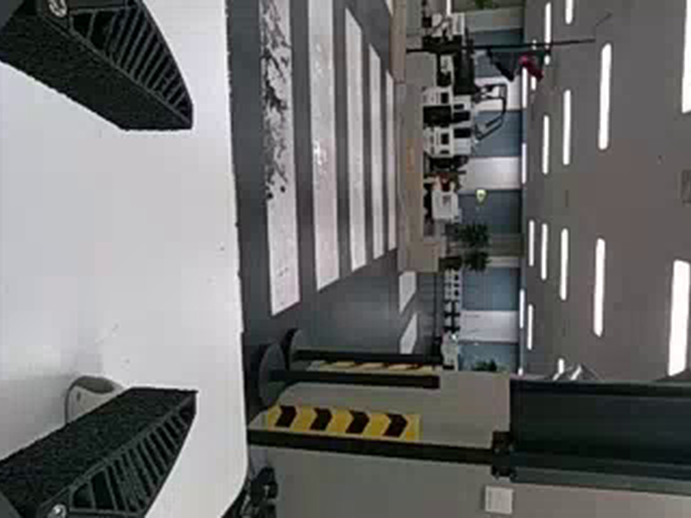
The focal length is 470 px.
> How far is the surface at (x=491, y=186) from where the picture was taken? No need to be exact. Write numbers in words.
One thousand three hundred fifteen centimetres.
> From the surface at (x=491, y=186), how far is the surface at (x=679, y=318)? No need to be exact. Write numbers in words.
One thousand two centimetres.
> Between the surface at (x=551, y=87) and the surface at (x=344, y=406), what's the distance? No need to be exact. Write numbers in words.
Eight hundred ninety-nine centimetres.
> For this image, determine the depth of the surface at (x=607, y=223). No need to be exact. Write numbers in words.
Five hundred fifty-five centimetres.
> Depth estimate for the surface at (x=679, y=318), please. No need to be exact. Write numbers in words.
Three hundred fifty-seven centimetres.
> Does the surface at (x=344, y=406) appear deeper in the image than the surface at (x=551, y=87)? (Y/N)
N.
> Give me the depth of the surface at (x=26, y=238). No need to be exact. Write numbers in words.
Thirty-three centimetres.
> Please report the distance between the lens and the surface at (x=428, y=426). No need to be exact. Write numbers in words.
Two hundred twenty-four centimetres.
